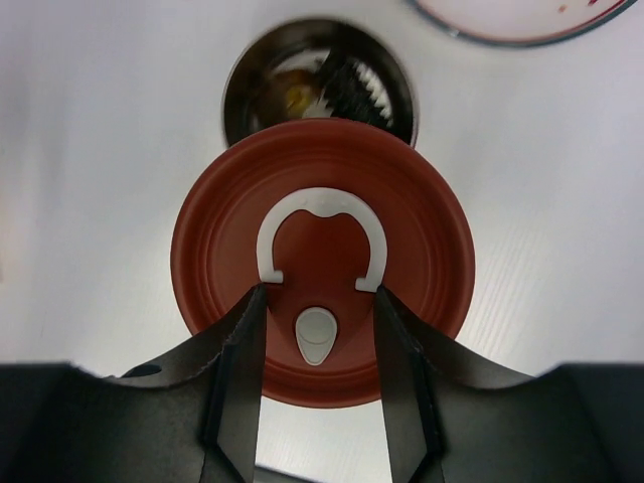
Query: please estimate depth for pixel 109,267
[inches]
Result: The estimated depth of pixel 109,267 from the camera is 11.7 in.
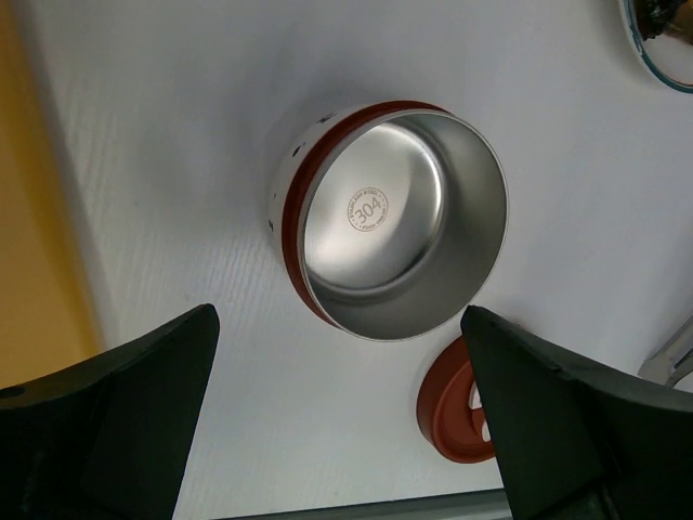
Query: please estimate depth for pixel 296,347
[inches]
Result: The estimated depth of pixel 296,347 from the camera is 10.0 in.
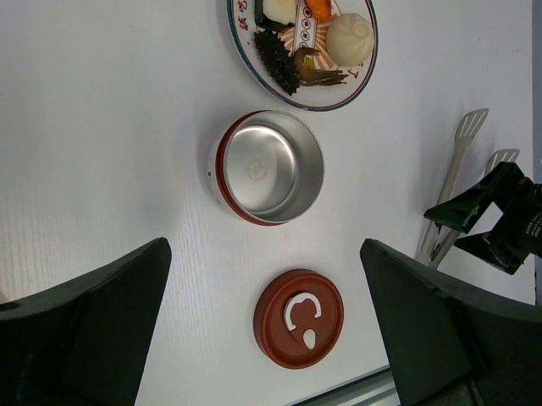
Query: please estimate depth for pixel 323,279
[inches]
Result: The estimated depth of pixel 323,279 from the camera is 15.6 in.
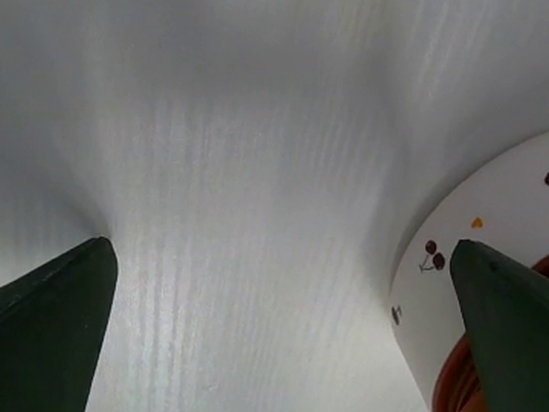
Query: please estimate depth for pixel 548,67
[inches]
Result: The estimated depth of pixel 548,67 from the camera is 6.1 in.
